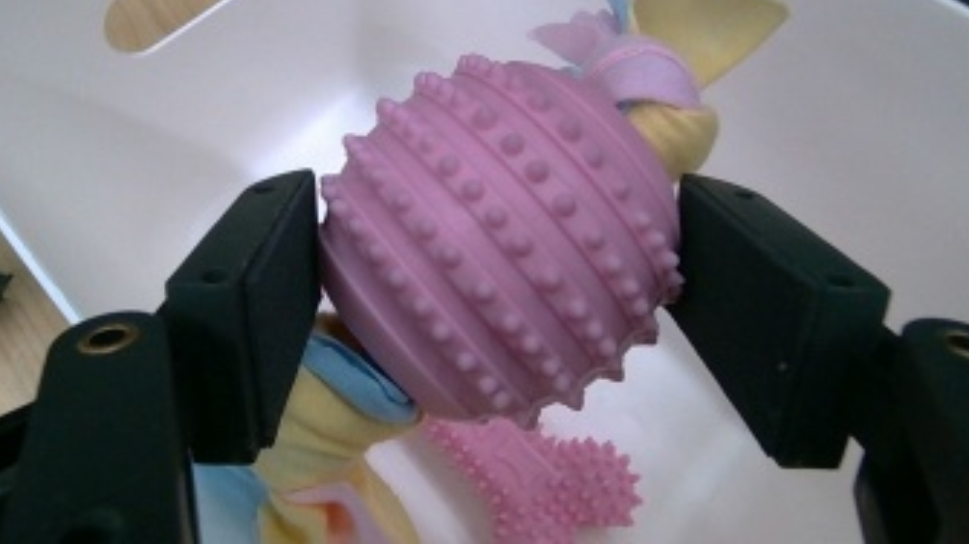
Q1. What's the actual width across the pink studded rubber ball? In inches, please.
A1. 2.0 inches

